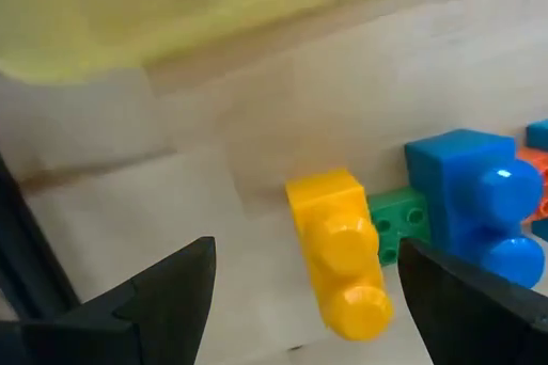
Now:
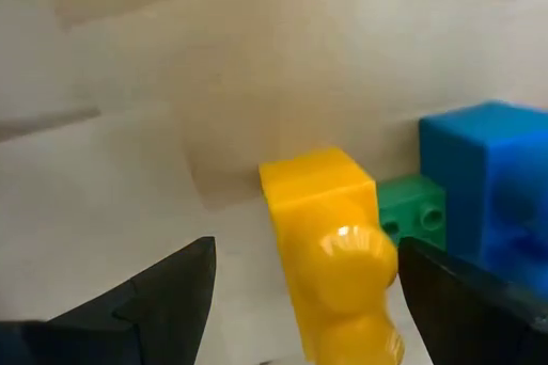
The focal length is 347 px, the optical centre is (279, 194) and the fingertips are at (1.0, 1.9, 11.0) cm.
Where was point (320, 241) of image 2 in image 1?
[326, 222]
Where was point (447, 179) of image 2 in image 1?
[425, 188]
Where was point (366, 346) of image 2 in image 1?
[364, 299]
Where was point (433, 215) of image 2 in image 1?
[415, 214]
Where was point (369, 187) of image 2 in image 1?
[359, 190]
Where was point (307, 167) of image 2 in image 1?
[320, 181]
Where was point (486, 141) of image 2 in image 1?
[443, 155]
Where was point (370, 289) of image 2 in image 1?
[363, 256]
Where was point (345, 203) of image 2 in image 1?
[343, 200]
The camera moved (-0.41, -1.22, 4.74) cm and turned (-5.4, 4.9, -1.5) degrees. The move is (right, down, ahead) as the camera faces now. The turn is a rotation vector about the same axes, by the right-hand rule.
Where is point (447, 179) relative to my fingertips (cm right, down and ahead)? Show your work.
Same point in image 1: (425, 188)
Lens distortion: small
With the camera's turn undone = (425, 188) rotated by (5.4, -4.9, 1.5) degrees = (392, 159)
Shift in x = 392 - 447 = -55 px
Pixels from centre = 392 - 279 = 113 px
Depth = (focal length · move right - pixels from centre · move ahead) / shift = (347 · (-0.41) - 113 · 4.74) / (-55) = (-142.27 - 535.62) / (-55) = -677.89 / (-55) = 12.3 cm
Right of the camera = (x - centre x) · depth / focal length = (447 - 279) · 12.3 / 347 = 6.0 cm
Down from the camera = (y - centre y) · depth / focal length = (179 - 194) · 12.3 / 347 = -0.5 cm
Offset = (right, down, depth) - fingertips = (6.0, -0.5, 12.3) - (1.0, 1.9, 11.0) = (5.0, -2.4, 1.3) cm
Between the fingers? no
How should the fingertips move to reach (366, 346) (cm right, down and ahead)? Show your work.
Same point in image 1: (364, 299)
Lens distortion: small
With the camera's turn undone = (364, 299) rotated by (5.4, -4.9, 1.5) degrees = (329, 264)
Shift in y = 264 - 346 = -82 px
Pixels from centre = 264 - 194 = 70 px
Depth = (focal length · move down - pixels from centre · move ahead) / shift = (347 · (-1.22) - 70 · 4.74) / (-82) = (-423.34 - 331.8) / (-82) = -755.14 / (-82) = 9.2 cm
Right of the camera = (x - centre x) · depth / focal length = (366 - 279) · 9.2 / 347 = 2.3 cm
Down from the camera = (y - centre y) · depth / focal length = (346 - 194) · 9.2 / 347 = 4.0 cm
Offset = (right, down, depth) - fingertips = (2.3, 4.0, 9.2) - (1.0, 1.9, 11.0) = (1.3, 2.1, -1.8) cm
Between the fingers? maybe
